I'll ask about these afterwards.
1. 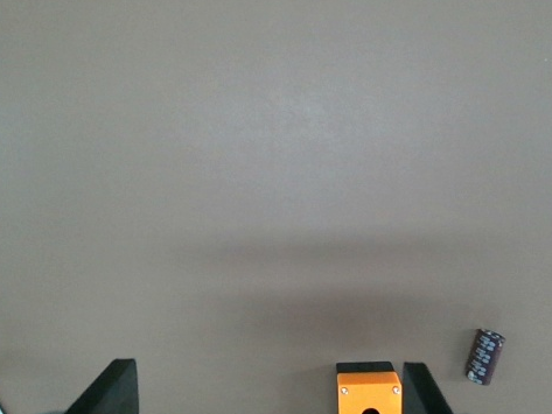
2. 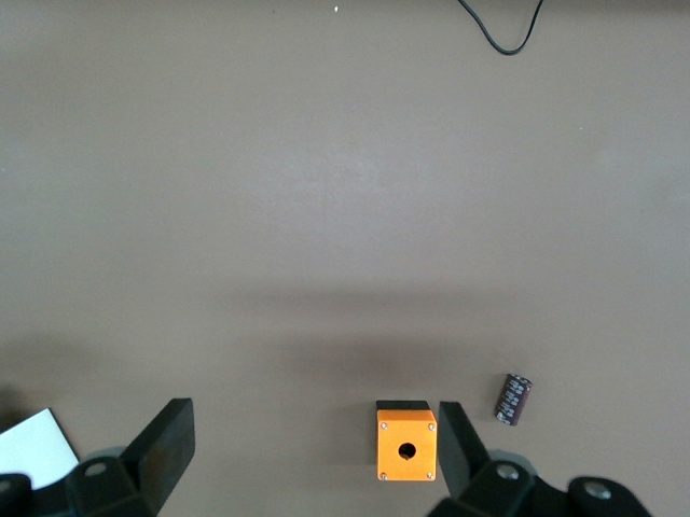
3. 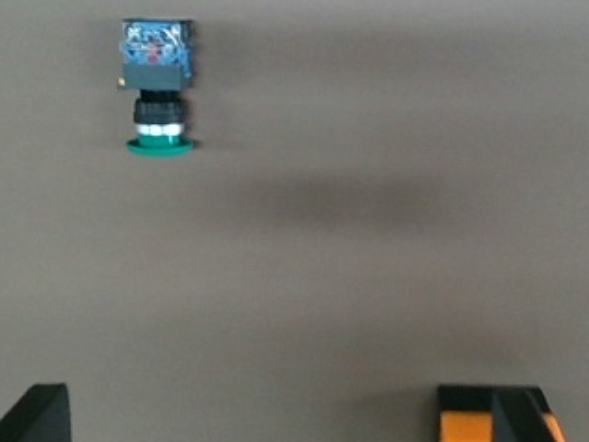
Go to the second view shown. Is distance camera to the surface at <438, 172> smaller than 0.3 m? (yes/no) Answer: No
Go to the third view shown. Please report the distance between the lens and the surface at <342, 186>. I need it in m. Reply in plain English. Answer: The surface at <342, 186> appears at a camera distance of 0.447 m.
